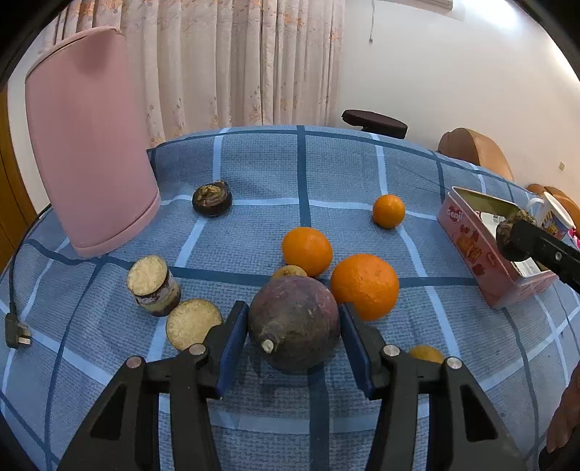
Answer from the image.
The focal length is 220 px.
teleop here, will the large dark purple round fruit fit between the pads at 3.5 inches open?
Answer:
Yes.
Depth to the large dark purple round fruit, please.
Answer:
3.7 inches.
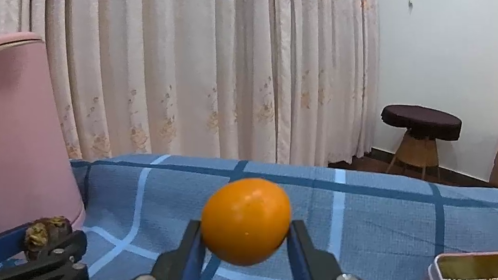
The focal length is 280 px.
teleop here, will the orange at column 245, row 220 fit between the pads at 3 inches open?
Answer:
Yes.
Depth to the orange at column 245, row 220, please.
Answer:
4.1 inches.
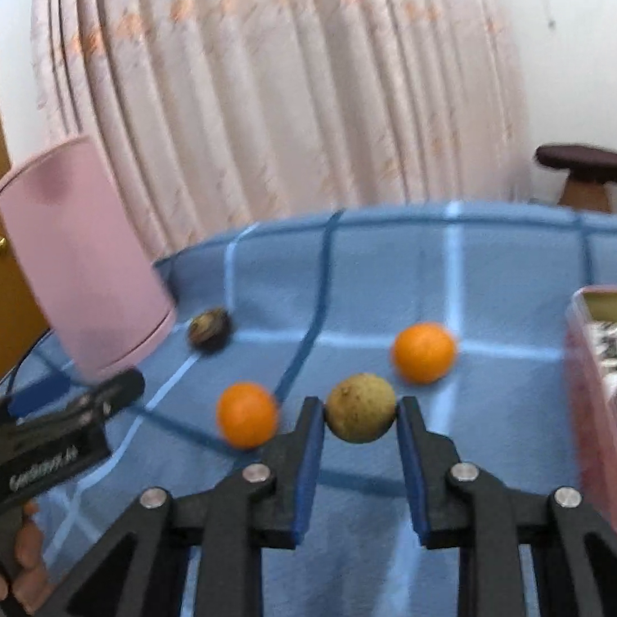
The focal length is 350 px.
teleop here, will the yellow-green fruit at column 360, row 409 fit between the pads at 1.8 inches open?
Answer:
Yes.
Depth to the yellow-green fruit at column 360, row 409, please.
Answer:
4.5 inches.
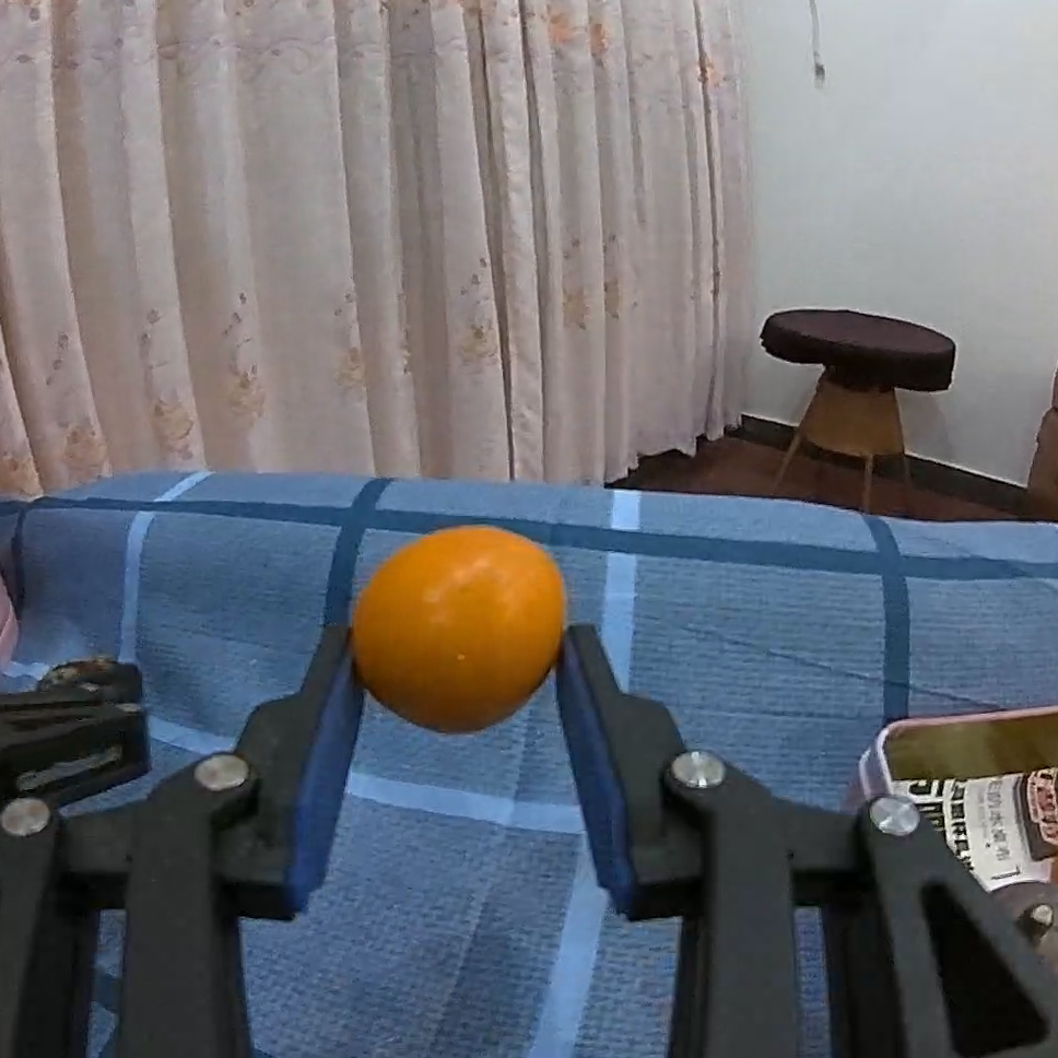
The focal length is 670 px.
Depth to the cloth at column 459, row 989, please.
Answer:
5.4 inches.
